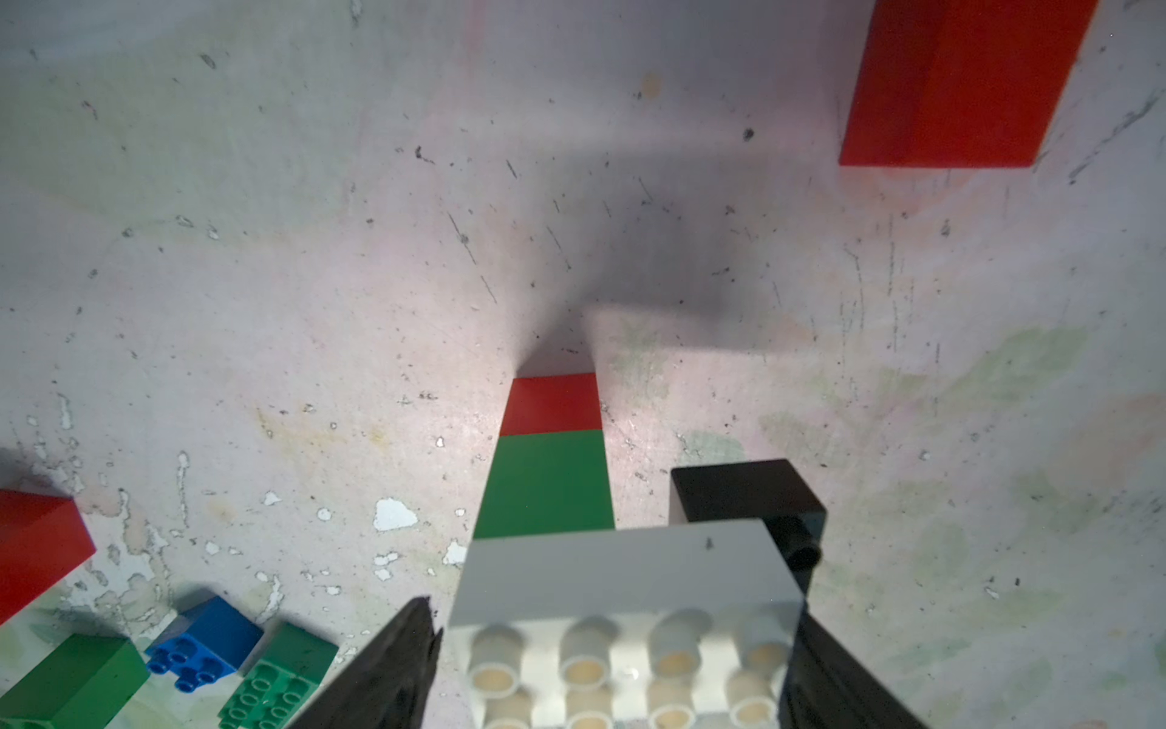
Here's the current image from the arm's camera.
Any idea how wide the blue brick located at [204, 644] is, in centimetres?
4.1 centimetres
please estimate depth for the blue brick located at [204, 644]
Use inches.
7.9 inches.
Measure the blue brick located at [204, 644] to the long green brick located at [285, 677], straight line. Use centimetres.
approx 4.1 centimetres
